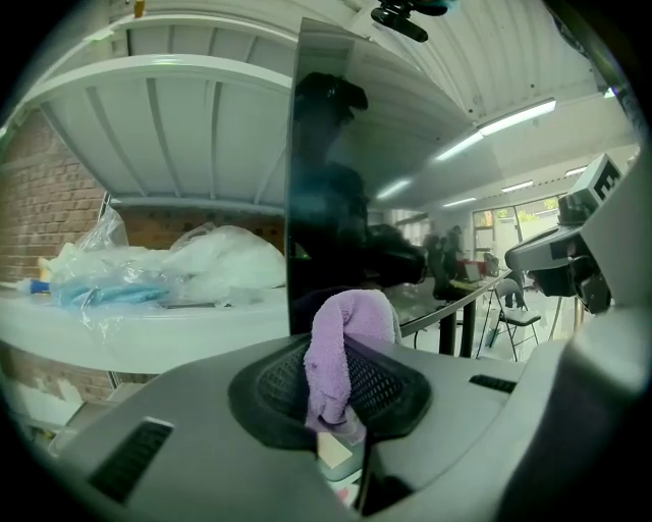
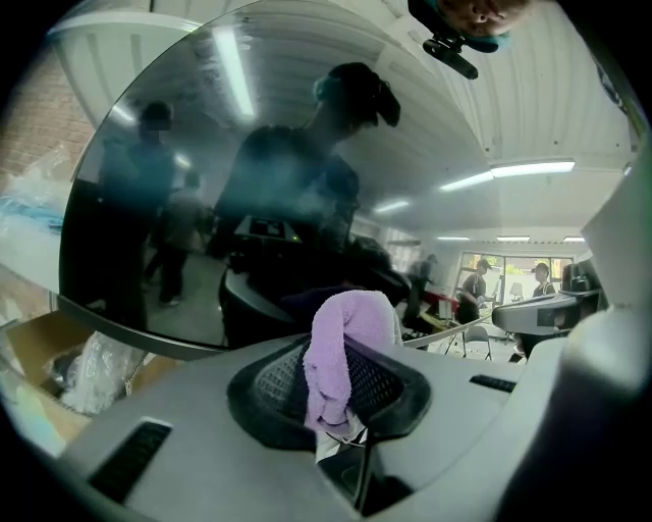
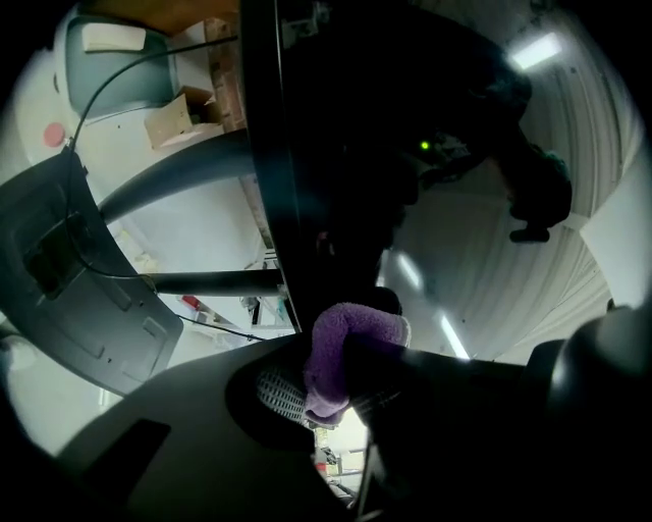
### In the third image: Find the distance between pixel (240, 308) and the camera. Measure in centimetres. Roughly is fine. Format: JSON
{"result_cm": 73}

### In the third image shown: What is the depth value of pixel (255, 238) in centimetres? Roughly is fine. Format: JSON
{"result_cm": 99}

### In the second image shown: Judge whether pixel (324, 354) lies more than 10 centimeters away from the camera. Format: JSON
{"result": false}

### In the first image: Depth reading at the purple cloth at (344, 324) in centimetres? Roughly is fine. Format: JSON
{"result_cm": 10}

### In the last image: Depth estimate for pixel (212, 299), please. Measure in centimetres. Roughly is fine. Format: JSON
{"result_cm": 54}

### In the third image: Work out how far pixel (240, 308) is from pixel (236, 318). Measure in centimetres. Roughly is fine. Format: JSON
{"result_cm": 6}

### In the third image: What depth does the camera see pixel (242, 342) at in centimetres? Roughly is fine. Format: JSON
{"result_cm": 94}

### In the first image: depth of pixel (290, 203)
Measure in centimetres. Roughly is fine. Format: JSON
{"result_cm": 11}

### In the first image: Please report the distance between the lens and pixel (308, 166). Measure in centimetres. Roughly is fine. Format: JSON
{"result_cm": 11}

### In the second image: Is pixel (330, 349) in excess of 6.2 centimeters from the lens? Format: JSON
{"result": true}

